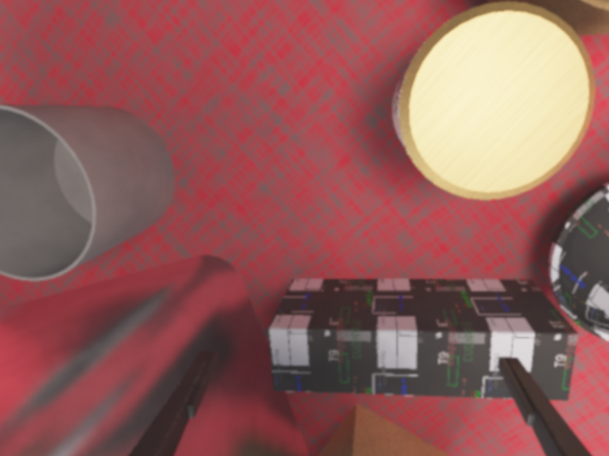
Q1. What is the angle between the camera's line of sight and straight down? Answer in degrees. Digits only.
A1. 19

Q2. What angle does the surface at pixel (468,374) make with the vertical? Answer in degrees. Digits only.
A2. 90

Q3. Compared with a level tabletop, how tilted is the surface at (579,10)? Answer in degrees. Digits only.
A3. 90

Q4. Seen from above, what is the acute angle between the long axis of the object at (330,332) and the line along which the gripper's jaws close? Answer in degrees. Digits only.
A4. 3

